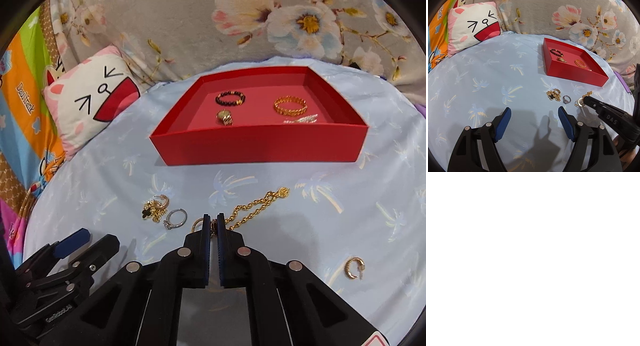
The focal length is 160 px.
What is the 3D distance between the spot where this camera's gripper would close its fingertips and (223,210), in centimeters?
2.3

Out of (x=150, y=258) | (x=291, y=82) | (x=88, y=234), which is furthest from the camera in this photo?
(x=291, y=82)

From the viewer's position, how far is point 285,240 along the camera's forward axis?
115 mm

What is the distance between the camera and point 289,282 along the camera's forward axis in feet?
0.19

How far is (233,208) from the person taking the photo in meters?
0.15

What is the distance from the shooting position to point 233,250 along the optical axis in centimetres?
8.1

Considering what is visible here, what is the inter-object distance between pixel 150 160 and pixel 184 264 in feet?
0.63

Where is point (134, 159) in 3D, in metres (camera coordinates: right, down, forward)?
(-0.131, -0.032, 0.248)

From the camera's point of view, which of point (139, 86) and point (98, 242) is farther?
point (139, 86)

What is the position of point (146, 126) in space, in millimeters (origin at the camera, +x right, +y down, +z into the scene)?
(-145, -113, 323)

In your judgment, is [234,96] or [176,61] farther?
[176,61]

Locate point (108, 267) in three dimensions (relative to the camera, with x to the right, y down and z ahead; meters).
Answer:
(-0.112, 0.094, 0.131)

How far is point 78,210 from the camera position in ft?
0.67

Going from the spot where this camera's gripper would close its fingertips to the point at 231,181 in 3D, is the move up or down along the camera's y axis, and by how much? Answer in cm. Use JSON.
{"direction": "up", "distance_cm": 3.4}

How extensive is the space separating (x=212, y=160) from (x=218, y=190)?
3.9cm

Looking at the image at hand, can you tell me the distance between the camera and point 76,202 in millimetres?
221

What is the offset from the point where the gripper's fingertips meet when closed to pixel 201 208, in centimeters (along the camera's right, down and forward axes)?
(-1.3, -0.8, 2.6)

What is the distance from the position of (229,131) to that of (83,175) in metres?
0.32

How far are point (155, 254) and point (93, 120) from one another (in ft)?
1.60

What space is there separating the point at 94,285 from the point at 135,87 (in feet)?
1.88

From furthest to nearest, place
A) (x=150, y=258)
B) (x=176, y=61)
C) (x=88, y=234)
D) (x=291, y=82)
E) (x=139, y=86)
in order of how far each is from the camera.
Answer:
1. (x=139, y=86)
2. (x=176, y=61)
3. (x=291, y=82)
4. (x=88, y=234)
5. (x=150, y=258)

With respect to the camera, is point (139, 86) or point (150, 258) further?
point (139, 86)

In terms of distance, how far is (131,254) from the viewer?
0.14 m

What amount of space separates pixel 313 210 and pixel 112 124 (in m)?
0.56

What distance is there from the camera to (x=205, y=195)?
0.17 m

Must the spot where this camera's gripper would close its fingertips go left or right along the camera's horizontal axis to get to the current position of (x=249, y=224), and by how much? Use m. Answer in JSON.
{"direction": "right", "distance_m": 0.029}

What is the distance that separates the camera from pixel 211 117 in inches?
10.50
